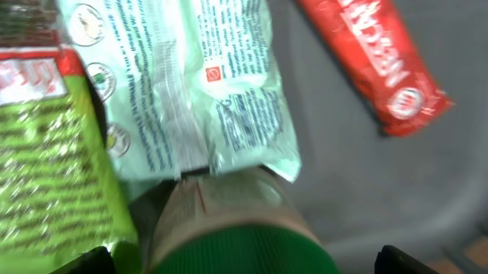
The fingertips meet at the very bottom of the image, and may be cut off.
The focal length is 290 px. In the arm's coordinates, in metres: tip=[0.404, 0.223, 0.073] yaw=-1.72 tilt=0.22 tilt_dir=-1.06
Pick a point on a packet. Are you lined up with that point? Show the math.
Packet: at (44, 211)
Going straight down, the gripper lands at: (225, 192)
Offset right in the image ≈ -0.060 m
Offset up in the image ≈ 0.018 m (measured parallel to the ground, though from here the point appears below the landing spot)
Image right, in the arm's axes = (cos(yaw), sin(yaw)) = (cos(-1.72), sin(-1.72)) = (-0.149, -0.989)
Image up, in the arm's axes = (-sin(yaw), cos(yaw)) = (0.989, -0.149)
Move = offset right × image right + offset up × image up = -0.060 × (-0.149, -0.989) + 0.018 × (0.989, -0.149) = (0.027, 0.057) m
New position = tip + move = (0.404, 0.223) + (0.027, 0.057) = (0.431, 0.280) m
Length of the move = √(0.027² + 0.057²) = 0.063 m
Lined up (within 0.02 m)? 0.063 ≥ 0.02, so no
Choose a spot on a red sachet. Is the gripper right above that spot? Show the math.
Red sachet: at (359, 26)
Going straight down, the gripper lands at: (225, 192)
Offset right in the image ≈ 0.057 m
Offset up in the image ≈ 0.077 m
Image right, in the arm's axes = (cos(yaw), sin(yaw)) = (cos(-1.72), sin(-1.72)) = (-0.149, -0.989)
Image up, in the arm's axes = (-sin(yaw), cos(yaw)) = (0.989, -0.149)
Move = offset right × image right + offset up × image up = 0.057 × (-0.149, -0.989) + 0.077 × (0.989, -0.149) = (0.068, -0.068) m
New position = tip + move = (0.404, 0.223) + (0.068, -0.068) = (0.472, 0.155) m
Length of the move = √(0.068² + (-0.068)²) = 0.096 m
Lined up (within 0.02 m)? 0.096 ≥ 0.02, so no
